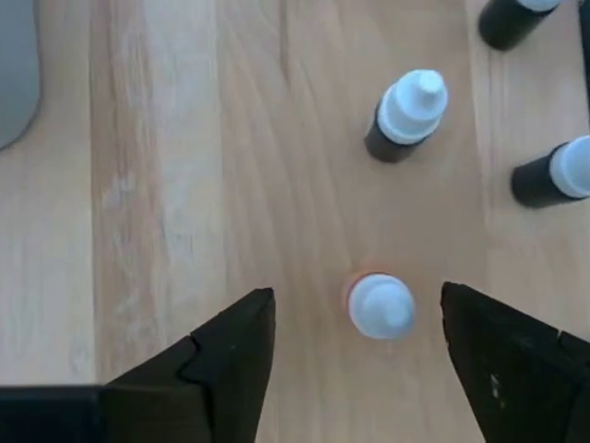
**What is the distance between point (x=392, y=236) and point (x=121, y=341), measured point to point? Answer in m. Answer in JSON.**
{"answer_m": 0.099}

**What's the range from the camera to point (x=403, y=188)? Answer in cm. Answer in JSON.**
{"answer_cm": 13.9}

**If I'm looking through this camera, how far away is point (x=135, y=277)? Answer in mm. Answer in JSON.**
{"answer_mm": 139}

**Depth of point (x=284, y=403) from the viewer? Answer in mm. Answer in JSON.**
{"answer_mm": 134}

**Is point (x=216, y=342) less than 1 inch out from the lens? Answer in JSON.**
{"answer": false}

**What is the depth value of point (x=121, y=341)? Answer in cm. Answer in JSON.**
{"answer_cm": 13.7}

